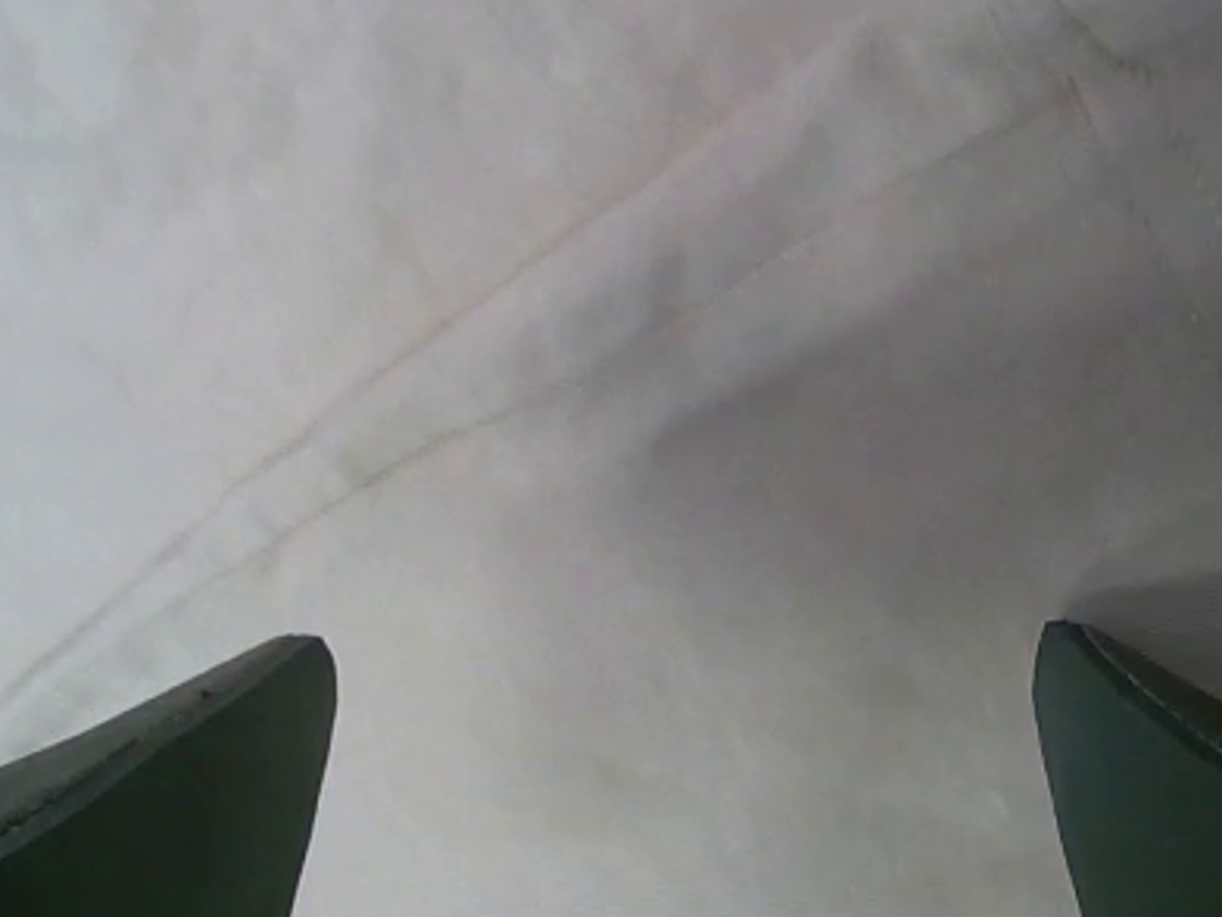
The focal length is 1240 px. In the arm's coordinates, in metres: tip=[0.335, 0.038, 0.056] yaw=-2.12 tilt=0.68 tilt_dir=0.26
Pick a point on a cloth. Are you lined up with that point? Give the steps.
Cloth: at (659, 238)
Spot straight below the gripper: (795, 554)
Offset right in the picture ≈ -0.020 m
Offset up in the picture ≈ 0.043 m
Picture right, in the arm's axes = (cos(yaw), sin(yaw)) = (cos(-2.12), sin(-2.12)) = (-0.522, -0.853)
Picture up, in the arm's axes = (-sin(yaw), cos(yaw)) = (0.853, -0.522)
Move = offset right × picture right + offset up × picture up = -0.020 × (-0.522, -0.853) + 0.043 × (0.853, -0.522) = (0.047, -0.005) m
New position = tip + move = (0.335, 0.038) + (0.047, -0.005) = (0.382, 0.033) m
Distance to move = √(0.047² + (-0.005)²) = 0.047 m
Lined up (within 0.02 m)? 0.047 ≥ 0.02, so no
